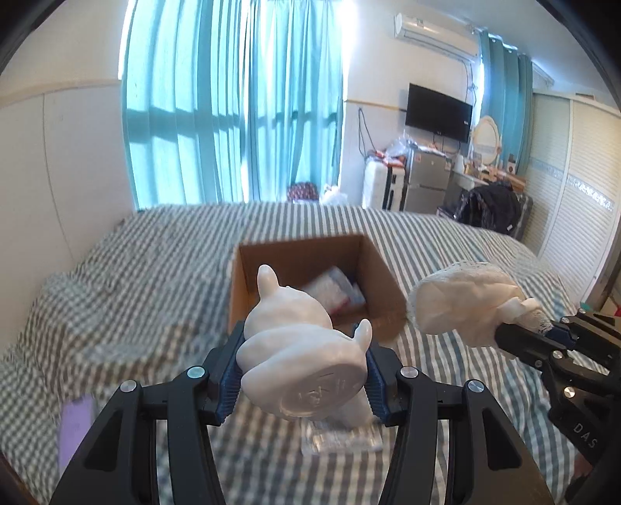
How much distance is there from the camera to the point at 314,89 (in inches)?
70.35

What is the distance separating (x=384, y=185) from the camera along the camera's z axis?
1.76 meters

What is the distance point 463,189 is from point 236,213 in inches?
84.27

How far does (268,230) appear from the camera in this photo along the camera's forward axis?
1.905ft

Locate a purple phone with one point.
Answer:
(73, 431)

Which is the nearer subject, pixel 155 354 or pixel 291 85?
pixel 155 354

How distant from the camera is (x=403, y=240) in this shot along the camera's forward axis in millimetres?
560

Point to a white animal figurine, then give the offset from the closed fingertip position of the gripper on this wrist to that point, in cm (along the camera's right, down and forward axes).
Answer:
[299, 349], offset (0.0, -0.7, -5.4)

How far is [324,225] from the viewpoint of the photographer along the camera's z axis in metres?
0.60

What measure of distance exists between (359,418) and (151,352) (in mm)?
303

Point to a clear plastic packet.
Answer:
(341,438)

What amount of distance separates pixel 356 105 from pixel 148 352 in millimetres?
2291

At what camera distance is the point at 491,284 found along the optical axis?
0.347ft

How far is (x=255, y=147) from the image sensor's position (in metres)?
2.07

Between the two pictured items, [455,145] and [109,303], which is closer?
[109,303]

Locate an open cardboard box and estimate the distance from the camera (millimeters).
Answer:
(372, 269), 377 millimeters

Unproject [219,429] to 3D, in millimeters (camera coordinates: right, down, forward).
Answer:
(-97, 194, 225)

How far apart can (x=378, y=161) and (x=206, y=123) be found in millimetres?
1352

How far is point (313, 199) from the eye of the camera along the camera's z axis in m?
2.23

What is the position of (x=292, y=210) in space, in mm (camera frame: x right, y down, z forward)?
(-26, -158, 662)

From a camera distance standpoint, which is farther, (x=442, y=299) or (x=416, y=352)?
(x=416, y=352)
